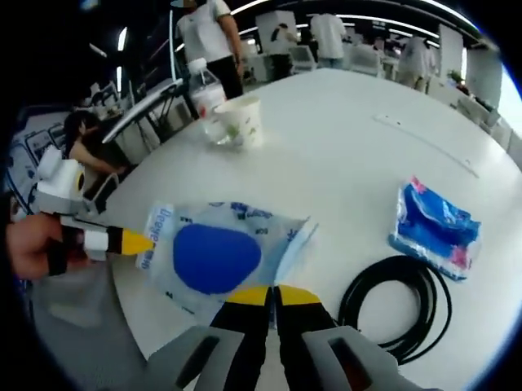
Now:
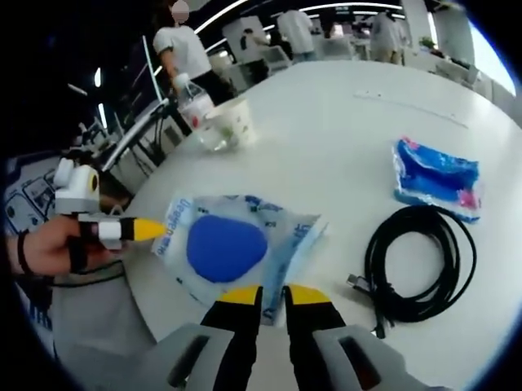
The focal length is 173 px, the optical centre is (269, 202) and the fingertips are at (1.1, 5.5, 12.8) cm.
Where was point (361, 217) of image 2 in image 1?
[350, 256]
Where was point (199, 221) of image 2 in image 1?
[183, 231]
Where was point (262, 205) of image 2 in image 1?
[250, 212]
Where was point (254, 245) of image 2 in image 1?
[247, 253]
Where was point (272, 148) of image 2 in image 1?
[276, 157]
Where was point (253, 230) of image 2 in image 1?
[244, 237]
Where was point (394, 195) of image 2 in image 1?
[388, 240]
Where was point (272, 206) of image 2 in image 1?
[261, 212]
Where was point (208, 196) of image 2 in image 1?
[193, 203]
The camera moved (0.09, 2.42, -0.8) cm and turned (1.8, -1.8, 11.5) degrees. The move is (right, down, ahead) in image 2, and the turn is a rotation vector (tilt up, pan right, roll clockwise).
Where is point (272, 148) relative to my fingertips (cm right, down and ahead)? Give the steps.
Match in image 1: (276, 157)
Lens distortion: small
Without the rotation = (276, 157) rotated by (-1.8, 1.8, -11.5) degrees = (273, 162)
Parallax in y = 162 − 148 = 14 px
Pixels from centre = 162 − 202 = -40 px
Depth = (focal length × move down − pixels from centre × move ahead) / parallax = (173 × 2.42 − (-40) × (-0.8)) / 14 = (418.66 − 32) / 14 = 386.66 / 14 = 27.6 cm
Right of the camera ≈ 0.5 cm
Down from the camera ≈ -9.0 cm
Offset = (right, down, depth) − fingertips = (0.5, -9.0, 27.6) − (1.1, 5.5, 12.8) = (-0.6, -14.5, 14.8) cm
Between the fingers? no
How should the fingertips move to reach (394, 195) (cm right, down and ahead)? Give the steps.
Match in image 1: (388, 240)
Lens distortion: too large to triangulate
Depth ≈ 15.0 cm
Right of the camera ≈ 13.4 cm
Down from the camera ≈ -0.7 cm
Offset = (right, down, depth) − fingertips = (13.4, -0.7, 15.0) − (1.1, 5.5, 12.8) = (12.3, -6.2, 2.2) cm
Between the fingers? no
